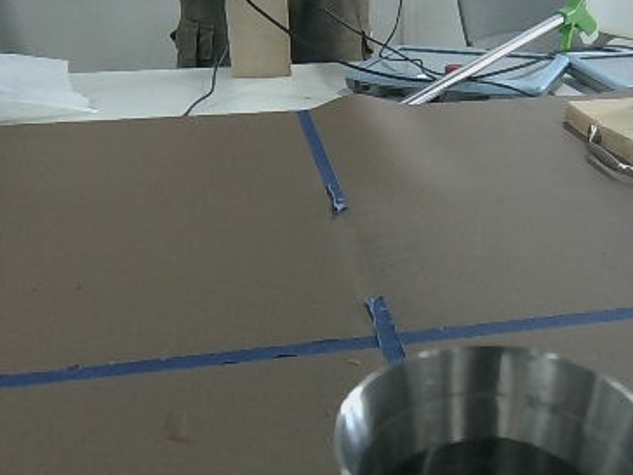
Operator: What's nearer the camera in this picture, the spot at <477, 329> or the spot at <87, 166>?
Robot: The spot at <477, 329>
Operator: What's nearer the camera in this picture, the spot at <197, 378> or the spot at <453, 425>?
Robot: The spot at <453, 425>
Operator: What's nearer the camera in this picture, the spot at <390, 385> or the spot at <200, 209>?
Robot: The spot at <390, 385>
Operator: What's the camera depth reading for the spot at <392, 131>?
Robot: Around 66 cm
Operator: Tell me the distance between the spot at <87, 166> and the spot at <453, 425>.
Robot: Around 48 cm
